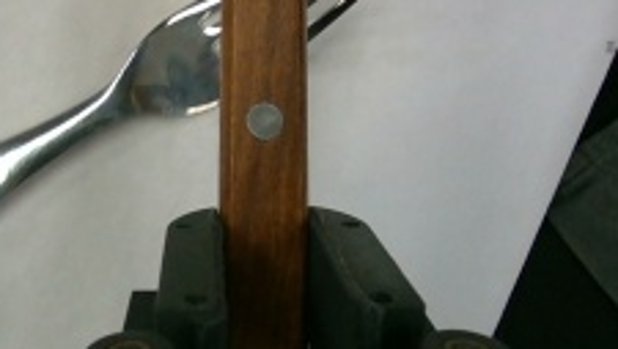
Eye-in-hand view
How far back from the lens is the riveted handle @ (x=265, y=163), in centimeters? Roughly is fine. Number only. 9
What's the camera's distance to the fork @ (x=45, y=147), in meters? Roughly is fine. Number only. 0.14
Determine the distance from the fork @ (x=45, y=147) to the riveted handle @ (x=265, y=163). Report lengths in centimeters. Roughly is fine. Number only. 8
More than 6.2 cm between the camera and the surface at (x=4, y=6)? Yep
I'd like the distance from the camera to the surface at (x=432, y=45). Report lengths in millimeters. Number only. 163
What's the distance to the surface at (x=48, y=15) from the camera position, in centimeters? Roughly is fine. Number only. 14
